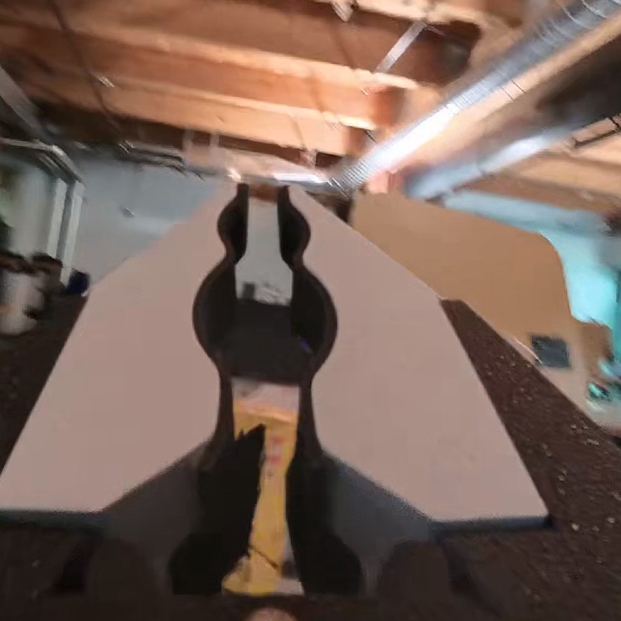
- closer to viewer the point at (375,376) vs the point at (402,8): the point at (375,376)
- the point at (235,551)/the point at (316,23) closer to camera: the point at (235,551)
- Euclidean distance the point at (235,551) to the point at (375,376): 15 inches
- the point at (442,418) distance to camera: 3 inches
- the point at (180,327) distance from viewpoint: 3 inches
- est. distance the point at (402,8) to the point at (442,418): 190 inches
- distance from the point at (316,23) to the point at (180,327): 204 inches
